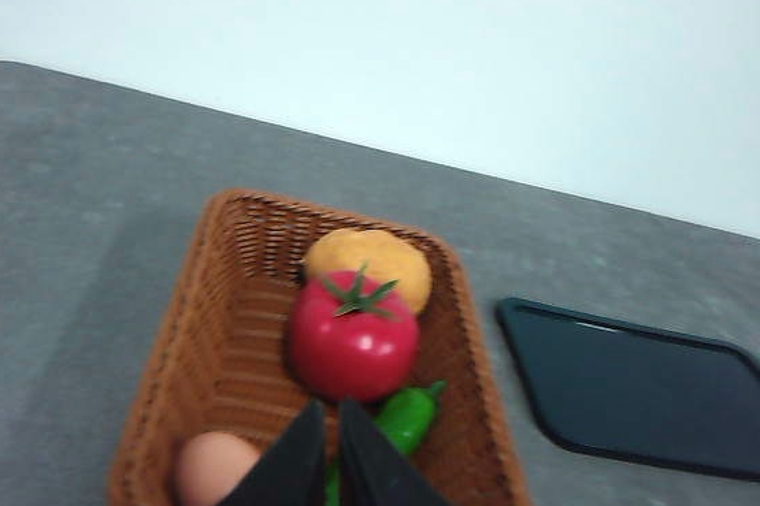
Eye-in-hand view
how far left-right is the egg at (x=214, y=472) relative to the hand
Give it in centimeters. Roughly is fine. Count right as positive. -6
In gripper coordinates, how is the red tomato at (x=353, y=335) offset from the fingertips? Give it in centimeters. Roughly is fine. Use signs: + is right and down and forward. 1, 9, 21
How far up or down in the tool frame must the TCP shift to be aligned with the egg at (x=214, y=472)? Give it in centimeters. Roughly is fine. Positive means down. 12
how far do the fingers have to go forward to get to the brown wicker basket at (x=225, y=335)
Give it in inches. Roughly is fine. 10
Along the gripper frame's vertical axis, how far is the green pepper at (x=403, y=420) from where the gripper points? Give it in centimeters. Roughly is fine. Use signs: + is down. 13
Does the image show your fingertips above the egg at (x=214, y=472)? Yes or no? Yes.
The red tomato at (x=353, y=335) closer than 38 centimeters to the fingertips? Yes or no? Yes.
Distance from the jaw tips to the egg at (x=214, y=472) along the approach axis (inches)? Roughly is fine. 5
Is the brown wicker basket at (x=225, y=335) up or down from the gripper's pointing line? down
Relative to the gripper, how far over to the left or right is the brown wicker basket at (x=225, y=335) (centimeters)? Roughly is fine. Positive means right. -7
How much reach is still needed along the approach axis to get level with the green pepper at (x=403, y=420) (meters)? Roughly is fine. 0.20
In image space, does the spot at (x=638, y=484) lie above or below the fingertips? Below.
